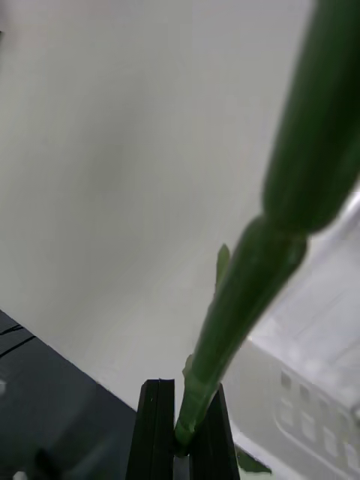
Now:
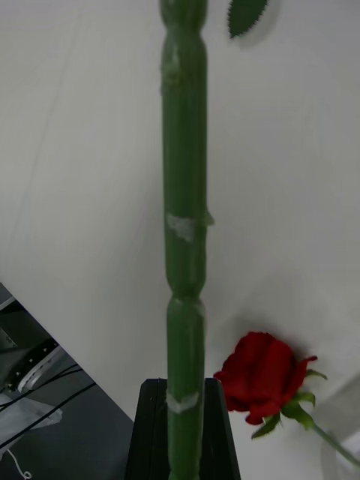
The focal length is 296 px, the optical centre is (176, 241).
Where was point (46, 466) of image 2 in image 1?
out of view
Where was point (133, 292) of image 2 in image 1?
[49, 233]
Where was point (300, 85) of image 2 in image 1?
[179, 26]
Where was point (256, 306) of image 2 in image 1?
[157, 233]
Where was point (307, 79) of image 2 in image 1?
[185, 22]
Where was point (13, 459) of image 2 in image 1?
out of view
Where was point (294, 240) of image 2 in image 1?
[183, 171]
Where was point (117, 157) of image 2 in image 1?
[19, 97]
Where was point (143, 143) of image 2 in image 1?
[43, 82]
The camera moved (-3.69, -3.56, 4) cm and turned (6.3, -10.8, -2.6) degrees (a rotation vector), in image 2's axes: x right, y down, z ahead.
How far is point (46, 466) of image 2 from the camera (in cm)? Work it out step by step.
Same point in image 1: out of view, so can't triangulate
Depth ~ 196.2 cm
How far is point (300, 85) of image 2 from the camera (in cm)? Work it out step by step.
Same point in image 1: (179, 26)
Lens distortion: small
Without the rotation = (179, 26) rotated by (-6.3, 10.8, 2.6) degrees = (242, 70)
Parallax in x = 242 - 300 = -58 px
Pixels from centre = 242 - 176 = 66 px
Depth = (focal length * move right - pixels from centre * move ahead) / parallax = (296 * (-3.69) - 66 * 4) / (-58) = (-1092.24 - 264) / (-58) = -1356.24 / (-58) = 23.4 cm
